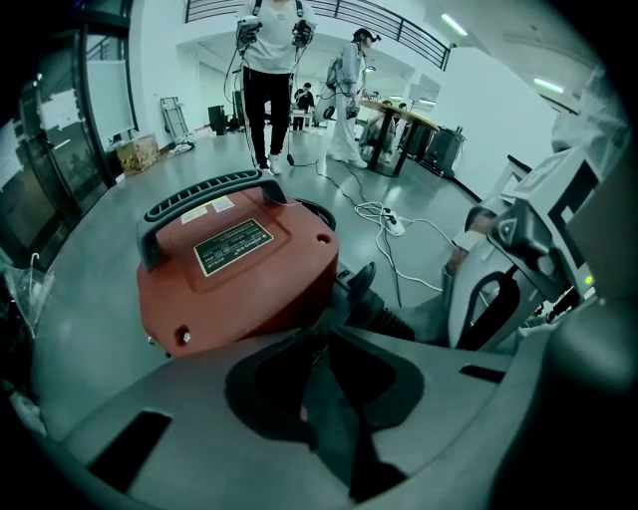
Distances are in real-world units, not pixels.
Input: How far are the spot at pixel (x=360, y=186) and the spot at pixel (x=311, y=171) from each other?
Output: 1.7 ft
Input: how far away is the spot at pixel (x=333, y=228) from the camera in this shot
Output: 2.5 ft
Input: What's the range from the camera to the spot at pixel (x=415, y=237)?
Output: 3.0 ft
